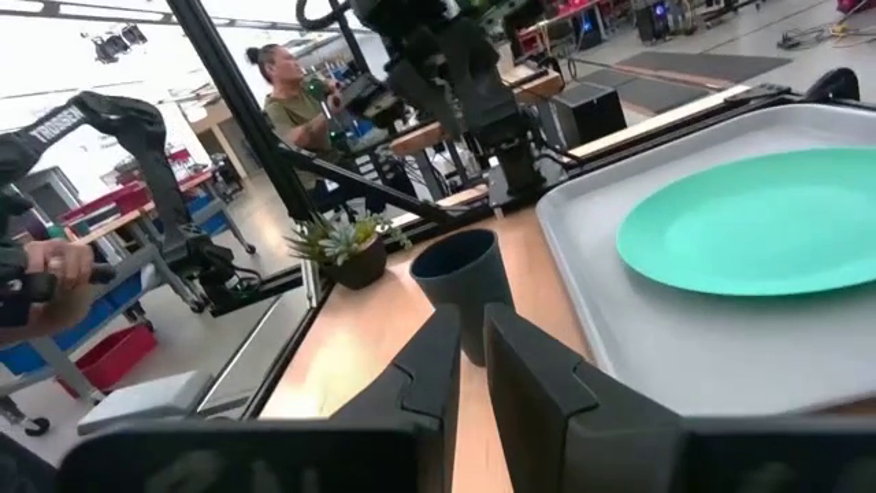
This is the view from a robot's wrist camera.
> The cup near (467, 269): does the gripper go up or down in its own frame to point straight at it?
down
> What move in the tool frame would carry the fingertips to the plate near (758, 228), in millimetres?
right by 285 mm; down by 69 mm; forward by 287 mm
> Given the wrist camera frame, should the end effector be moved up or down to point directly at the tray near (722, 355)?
down
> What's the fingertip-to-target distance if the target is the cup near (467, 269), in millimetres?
241 mm
